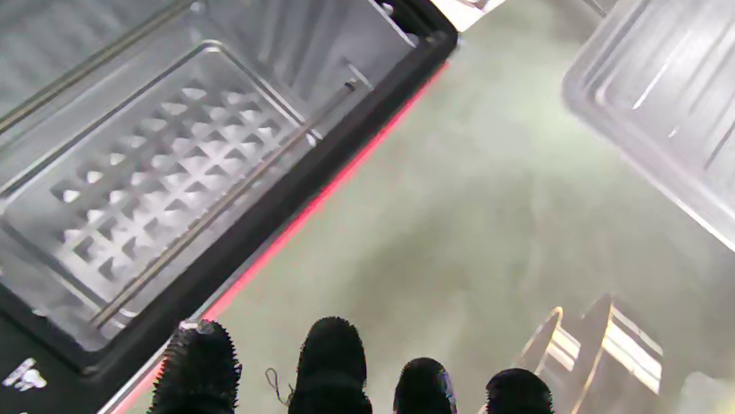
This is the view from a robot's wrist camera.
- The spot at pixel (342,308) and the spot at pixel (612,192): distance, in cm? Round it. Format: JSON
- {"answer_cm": 61}
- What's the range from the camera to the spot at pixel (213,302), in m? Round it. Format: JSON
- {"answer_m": 0.22}
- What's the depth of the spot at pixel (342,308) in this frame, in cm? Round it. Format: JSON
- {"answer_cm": 69}
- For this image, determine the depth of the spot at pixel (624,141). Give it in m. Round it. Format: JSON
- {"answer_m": 0.25}
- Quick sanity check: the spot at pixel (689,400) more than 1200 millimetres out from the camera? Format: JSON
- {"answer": false}
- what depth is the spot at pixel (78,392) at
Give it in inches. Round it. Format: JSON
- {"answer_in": 8}
